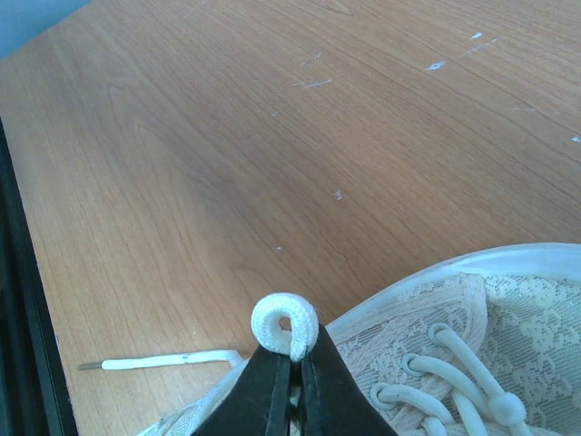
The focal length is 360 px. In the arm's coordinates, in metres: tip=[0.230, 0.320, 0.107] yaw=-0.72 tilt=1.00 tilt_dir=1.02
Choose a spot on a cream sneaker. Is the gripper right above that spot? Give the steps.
Cream sneaker: at (473, 318)
Where the gripper would land: (294, 343)
Error right in the picture ≈ 0.055 m
Error up in the picture ≈ 0.016 m
Picture right, in the arm's axes = (cos(yaw), sin(yaw)) = (cos(-0.72), sin(-0.72)) = (0.752, -0.659)
Picture up, in the arm's axes = (-sin(yaw), cos(yaw)) = (0.659, 0.752)
Move = error right × picture right + error up × picture up = 0.055 × (0.752, -0.659) + 0.016 × (0.659, 0.752) = (0.052, -0.024) m
Target = tip + move = (0.230, 0.320) + (0.052, -0.024) = (0.282, 0.296) m
Length of the move = √(0.052² + (-0.024)²) = 0.057 m
Lined up (within 0.02 m)? 0.057 ≥ 0.02, so no
